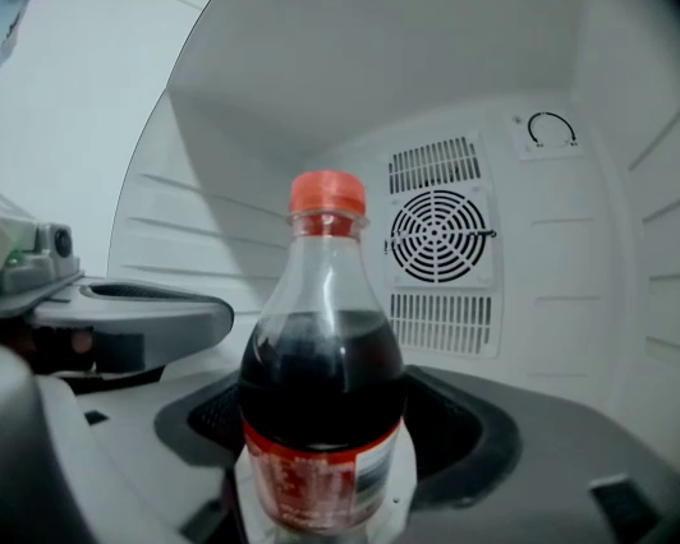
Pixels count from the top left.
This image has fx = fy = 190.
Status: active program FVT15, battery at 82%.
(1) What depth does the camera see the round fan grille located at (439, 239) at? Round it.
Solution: Approximately 15 cm
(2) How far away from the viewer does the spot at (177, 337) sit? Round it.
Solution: Approximately 7 cm
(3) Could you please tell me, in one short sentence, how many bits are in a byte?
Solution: There are eight bits in a byte.
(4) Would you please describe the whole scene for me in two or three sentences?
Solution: A clear plastic bottle partly filled with a dark liquid stands upright in the foreground, between grey and black gripper-like parts. Behind it is a pale, ridged interior with a round vented grille on the back wall. More grey equipment can be seen at the left edge.
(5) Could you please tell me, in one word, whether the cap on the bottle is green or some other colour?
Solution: Red.
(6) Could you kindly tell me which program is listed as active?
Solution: The active program is FVT15.
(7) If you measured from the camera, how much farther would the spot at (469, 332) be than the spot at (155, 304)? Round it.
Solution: Approximately 7 cm
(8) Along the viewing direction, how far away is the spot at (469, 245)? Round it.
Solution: Approximately 14 cm
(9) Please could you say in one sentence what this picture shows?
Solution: The picture shows a bottle of dark liquid held in front of a pale compartment with vents on its back wall.
